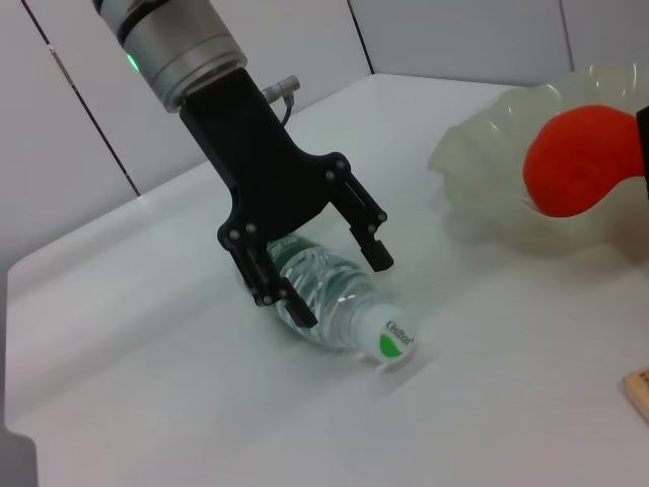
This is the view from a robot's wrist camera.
Q1. Say the depth of the surface at (x=382, y=444). Answer in mm.
A1. Approx. 330 millimeters

Q2. Compare the depth of the surface at (x=14, y=395) and the surface at (x=200, y=15); which is closer to the camera?
A2. The surface at (x=200, y=15)

Q3. If you measured from the camera, would the surface at (x=381, y=432) or the surface at (x=1, y=311) be closer?
A3. The surface at (x=381, y=432)

Q4. What is the Euclidean distance between the surface at (x=187, y=58) and the surface at (x=14, y=395)? Answer in mm.
A4. Approx. 364 millimeters

Q5. What distance separates the surface at (x=281, y=221) from the camera? Answer in mm.
A5. Approx. 341 millimeters

Q6. What is the depth value of the surface at (x=187, y=58)? Answer in mm.
A6. Approx. 317 millimeters

Q7. how far between the surface at (x=200, y=15) and the surface at (x=381, y=432)
Answer in mm.
A7. Approx. 242 millimeters

